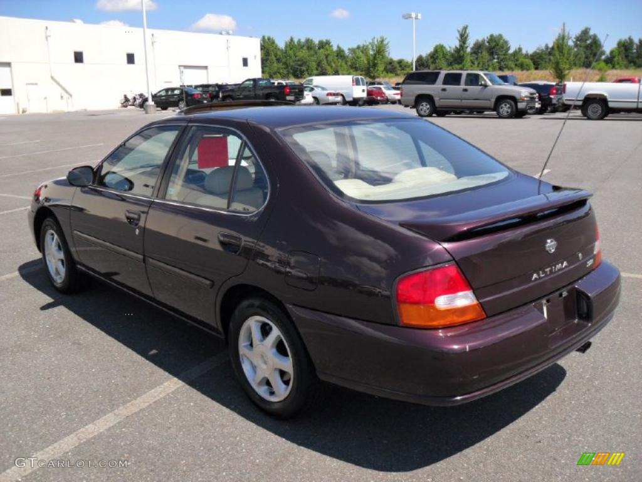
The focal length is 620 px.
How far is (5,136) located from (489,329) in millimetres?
24195

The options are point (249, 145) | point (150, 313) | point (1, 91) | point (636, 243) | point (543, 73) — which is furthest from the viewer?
point (543, 73)

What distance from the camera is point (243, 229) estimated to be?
3.23m

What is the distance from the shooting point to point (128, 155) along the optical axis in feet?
14.6

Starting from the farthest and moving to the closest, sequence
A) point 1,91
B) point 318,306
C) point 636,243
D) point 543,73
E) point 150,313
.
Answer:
point 543,73 > point 1,91 > point 636,243 > point 150,313 > point 318,306

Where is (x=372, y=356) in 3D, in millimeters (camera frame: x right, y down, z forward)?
(220, 496, 2689)

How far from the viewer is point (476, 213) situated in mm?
2795

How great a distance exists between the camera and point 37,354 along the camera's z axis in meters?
4.15

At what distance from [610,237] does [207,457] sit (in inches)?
209

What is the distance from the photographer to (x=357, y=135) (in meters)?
3.67

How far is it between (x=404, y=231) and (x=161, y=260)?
175cm

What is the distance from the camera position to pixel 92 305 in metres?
5.05

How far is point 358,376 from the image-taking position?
9.10 feet

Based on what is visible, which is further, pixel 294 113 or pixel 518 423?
pixel 294 113

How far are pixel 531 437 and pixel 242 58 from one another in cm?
7181

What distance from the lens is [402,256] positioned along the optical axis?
2621mm

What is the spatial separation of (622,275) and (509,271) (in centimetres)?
316

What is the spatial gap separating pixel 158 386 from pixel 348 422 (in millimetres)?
1190

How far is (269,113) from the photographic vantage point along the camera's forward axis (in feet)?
12.4

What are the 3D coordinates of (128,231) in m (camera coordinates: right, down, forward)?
(-1.27, -0.06, 4.11)

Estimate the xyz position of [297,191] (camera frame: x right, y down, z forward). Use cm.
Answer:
(-12, -25, 308)

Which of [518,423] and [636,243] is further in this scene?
[636,243]

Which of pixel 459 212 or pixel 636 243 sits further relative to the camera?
pixel 636 243
